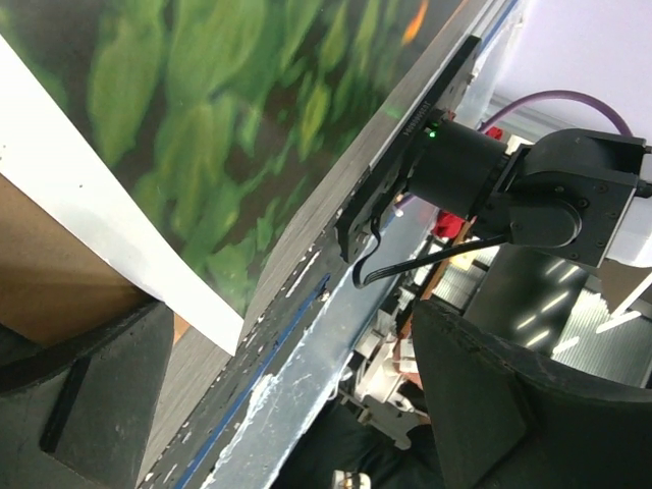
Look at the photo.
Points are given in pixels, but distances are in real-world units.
Straight-line distance, pixel (38, 450) to pixel (258, 313): 18.0 cm.
Straight-line distance, pixel (90, 309) to pixel (134, 112): 5.6 cm.
Straight-line distance, pixel (520, 112) to pixel (517, 367): 62.8 cm.
Pixel (134, 112) is at a depth of 9.7 cm.
The distance between the lens and pixel (258, 313) is 24.8 cm.
In the depth comparison of pixel (90, 309) and pixel (517, 367), the closer one is pixel (517, 367).
